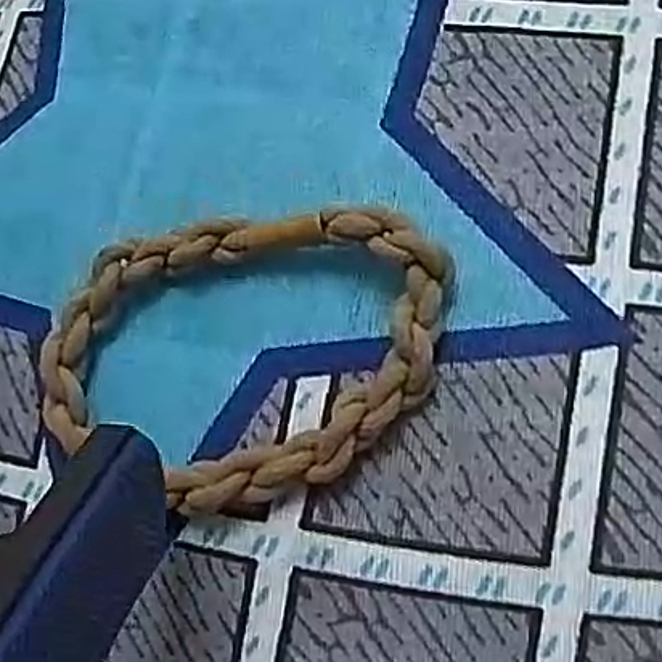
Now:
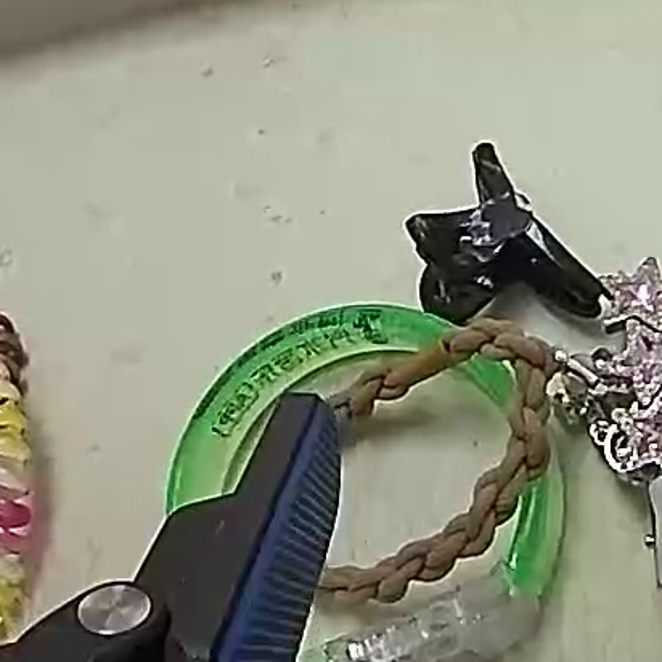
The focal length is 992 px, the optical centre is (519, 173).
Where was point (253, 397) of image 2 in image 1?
out of view
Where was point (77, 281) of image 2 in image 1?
out of view
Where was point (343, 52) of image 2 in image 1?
out of view
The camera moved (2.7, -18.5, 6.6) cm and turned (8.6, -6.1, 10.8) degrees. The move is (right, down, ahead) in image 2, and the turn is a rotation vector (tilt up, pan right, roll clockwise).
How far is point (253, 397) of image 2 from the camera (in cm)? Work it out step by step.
In image 1: out of view, so can't triangulate
Depth by eye ≈ 18.4 cm
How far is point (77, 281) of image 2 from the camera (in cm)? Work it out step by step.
In image 1: out of view, so can't triangulate
Depth by eye ≈ 22.8 cm
